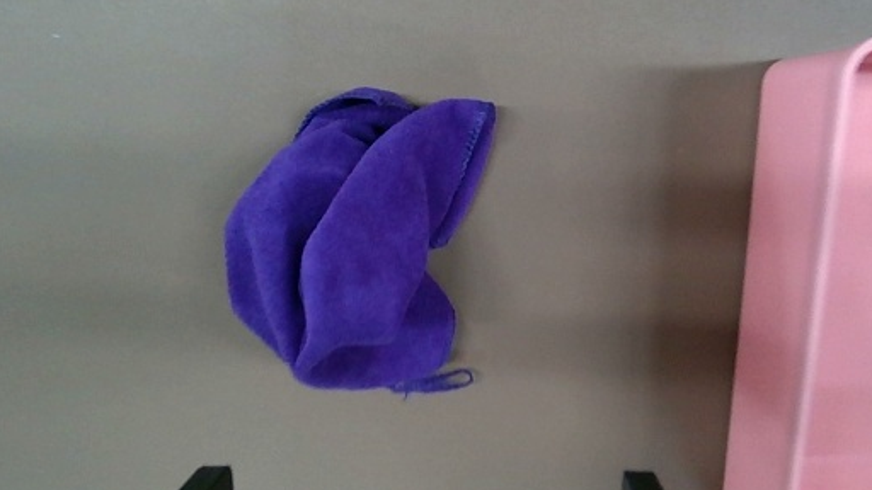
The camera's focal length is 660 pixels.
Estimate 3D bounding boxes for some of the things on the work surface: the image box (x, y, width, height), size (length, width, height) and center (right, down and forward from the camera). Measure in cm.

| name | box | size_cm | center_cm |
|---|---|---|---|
| purple cloth | [225, 88, 271, 303] | [16.5, 11.9, 8.4] | [-4.3, 0.5, 33.6] |

